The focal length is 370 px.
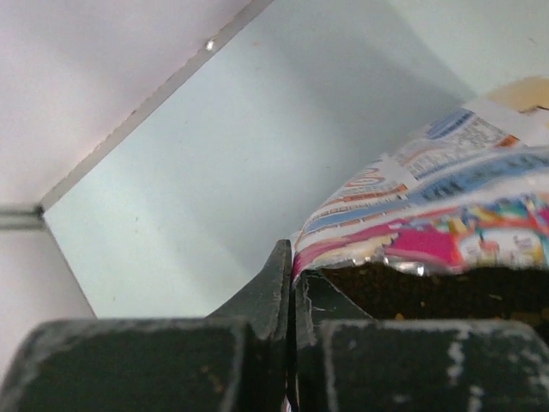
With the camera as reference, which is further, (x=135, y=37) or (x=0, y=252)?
(x=0, y=252)

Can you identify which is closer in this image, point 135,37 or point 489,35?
point 489,35

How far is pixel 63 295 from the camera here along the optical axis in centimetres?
55.5

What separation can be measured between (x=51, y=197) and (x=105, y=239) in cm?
11.6

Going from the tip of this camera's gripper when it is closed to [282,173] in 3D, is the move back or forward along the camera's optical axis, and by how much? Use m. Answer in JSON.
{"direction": "forward", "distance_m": 0.294}

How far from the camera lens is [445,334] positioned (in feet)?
0.106

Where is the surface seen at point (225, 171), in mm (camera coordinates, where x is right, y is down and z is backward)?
(-61, -44, -470)

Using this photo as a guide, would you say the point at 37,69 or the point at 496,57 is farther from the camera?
the point at 37,69

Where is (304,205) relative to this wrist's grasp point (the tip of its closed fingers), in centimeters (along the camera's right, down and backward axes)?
(2.8, -1.9, -28.4)

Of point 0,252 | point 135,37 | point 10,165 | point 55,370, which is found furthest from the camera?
point 0,252

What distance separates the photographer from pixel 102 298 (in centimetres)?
52.9

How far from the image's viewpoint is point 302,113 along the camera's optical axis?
1.433ft

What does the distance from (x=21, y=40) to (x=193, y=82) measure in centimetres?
18.5

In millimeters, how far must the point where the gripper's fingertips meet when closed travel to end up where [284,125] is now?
317

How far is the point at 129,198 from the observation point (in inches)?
20.42

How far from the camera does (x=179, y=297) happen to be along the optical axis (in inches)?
19.18

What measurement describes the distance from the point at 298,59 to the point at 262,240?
0.729 ft

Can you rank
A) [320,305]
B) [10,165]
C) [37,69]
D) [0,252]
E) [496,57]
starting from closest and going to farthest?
[320,305] → [496,57] → [37,69] → [10,165] → [0,252]

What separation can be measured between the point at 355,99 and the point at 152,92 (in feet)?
0.911

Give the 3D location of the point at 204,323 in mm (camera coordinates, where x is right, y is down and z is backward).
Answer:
(-6, 11, -35)

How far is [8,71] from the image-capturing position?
0.379 meters

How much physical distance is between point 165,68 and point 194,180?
152 mm

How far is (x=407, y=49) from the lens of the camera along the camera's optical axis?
397 mm

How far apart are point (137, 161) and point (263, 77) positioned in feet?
0.682

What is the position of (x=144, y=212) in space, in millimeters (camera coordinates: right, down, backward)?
(-174, 9, -509)

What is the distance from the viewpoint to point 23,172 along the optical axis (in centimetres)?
50.9

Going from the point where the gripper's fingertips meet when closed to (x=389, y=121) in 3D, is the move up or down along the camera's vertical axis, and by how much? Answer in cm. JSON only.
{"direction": "up", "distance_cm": 11.2}
